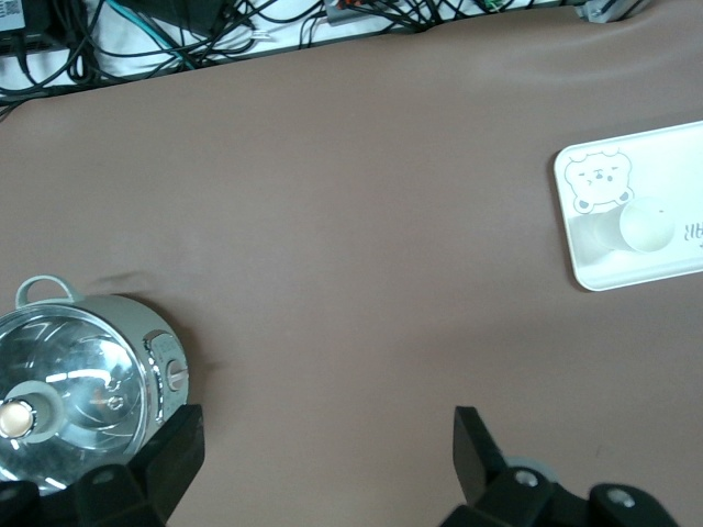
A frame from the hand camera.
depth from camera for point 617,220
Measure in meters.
~0.566 meters
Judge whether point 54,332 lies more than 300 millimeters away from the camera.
yes
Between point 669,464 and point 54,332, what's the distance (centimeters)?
~89.4 centimeters
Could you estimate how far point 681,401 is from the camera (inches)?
~25.1 inches
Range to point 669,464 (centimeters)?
~63.6 centimeters
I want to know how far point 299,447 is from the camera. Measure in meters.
~0.639 meters
